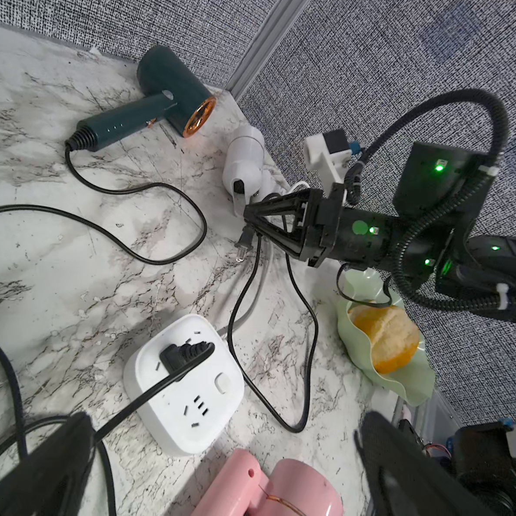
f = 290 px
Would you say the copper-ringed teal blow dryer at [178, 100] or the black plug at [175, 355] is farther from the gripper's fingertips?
The copper-ringed teal blow dryer.

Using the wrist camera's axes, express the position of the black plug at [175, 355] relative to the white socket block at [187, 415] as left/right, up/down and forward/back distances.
10 millimeters left, then 46 millimeters up, then 0 millimeters back.

